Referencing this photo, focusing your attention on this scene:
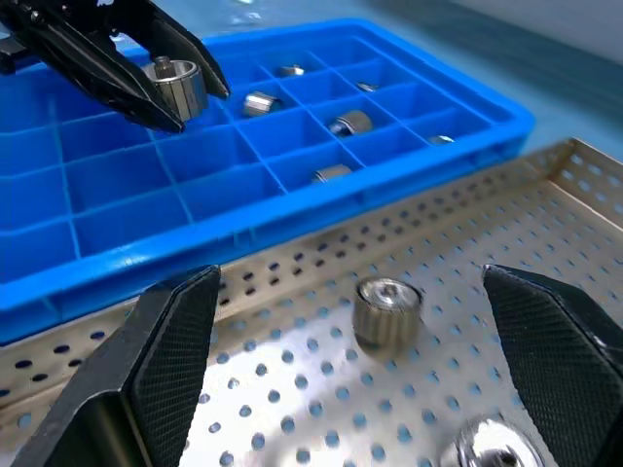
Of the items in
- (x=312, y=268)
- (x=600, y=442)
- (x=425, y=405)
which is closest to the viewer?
(x=600, y=442)

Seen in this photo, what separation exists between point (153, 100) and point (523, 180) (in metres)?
0.266

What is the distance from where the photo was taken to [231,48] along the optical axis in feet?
1.105

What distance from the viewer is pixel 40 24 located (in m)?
0.166

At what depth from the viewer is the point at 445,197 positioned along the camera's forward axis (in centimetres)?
25.2

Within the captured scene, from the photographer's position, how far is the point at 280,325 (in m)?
0.208

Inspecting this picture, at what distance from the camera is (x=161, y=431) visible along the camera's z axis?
0.065 m

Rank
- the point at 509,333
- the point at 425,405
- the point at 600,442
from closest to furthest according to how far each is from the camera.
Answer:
the point at 600,442 → the point at 509,333 → the point at 425,405

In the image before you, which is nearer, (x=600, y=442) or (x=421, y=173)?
(x=600, y=442)

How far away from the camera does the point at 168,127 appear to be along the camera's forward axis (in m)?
0.196

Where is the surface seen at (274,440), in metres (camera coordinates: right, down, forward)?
(-0.014, 0.090, 0.167)

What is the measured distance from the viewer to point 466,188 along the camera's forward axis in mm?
259

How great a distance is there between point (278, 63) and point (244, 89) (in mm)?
74

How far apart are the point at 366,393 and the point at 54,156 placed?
253 mm

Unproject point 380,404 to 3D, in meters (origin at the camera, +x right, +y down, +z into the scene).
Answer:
(0.034, 0.080, 0.181)

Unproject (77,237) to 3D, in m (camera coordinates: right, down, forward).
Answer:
(-0.121, 0.002, 0.199)

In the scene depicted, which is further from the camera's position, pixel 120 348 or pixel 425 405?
pixel 425 405

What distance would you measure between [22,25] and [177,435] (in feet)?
0.625

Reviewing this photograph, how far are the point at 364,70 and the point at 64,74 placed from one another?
255 millimetres

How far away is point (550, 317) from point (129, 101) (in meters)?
0.187

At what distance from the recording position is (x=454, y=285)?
23.4 cm

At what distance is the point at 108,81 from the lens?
171 millimetres

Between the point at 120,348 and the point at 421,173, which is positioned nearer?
the point at 120,348
